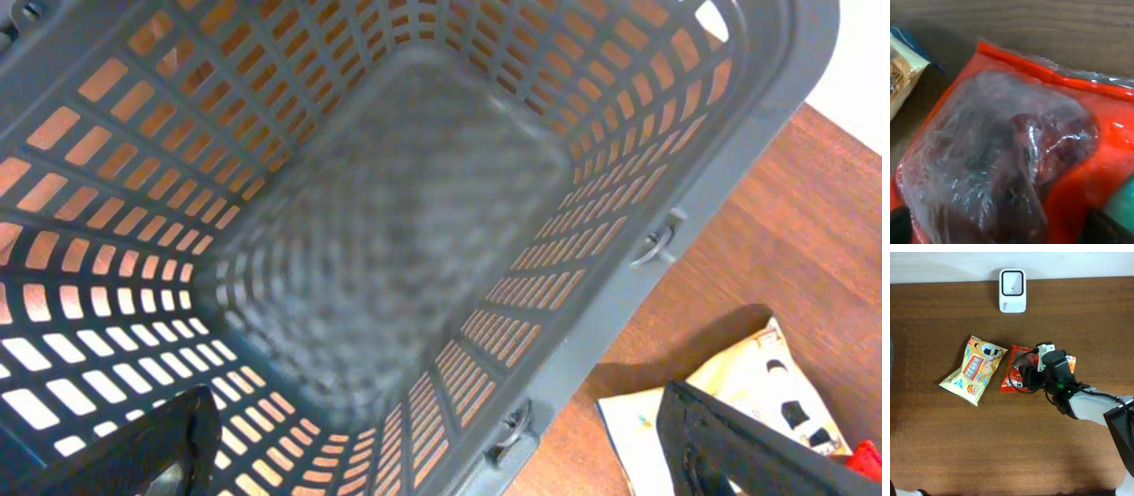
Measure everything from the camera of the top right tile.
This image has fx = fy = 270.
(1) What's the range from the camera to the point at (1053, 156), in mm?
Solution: 90 millimetres.
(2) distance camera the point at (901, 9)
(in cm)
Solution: 21.2 centimetres.
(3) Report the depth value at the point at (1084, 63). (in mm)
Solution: 147 millimetres.
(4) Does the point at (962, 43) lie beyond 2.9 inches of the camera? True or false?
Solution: True.
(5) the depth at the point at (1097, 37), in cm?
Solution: 15.0 centimetres.
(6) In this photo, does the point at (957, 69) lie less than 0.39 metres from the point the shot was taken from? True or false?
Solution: True.
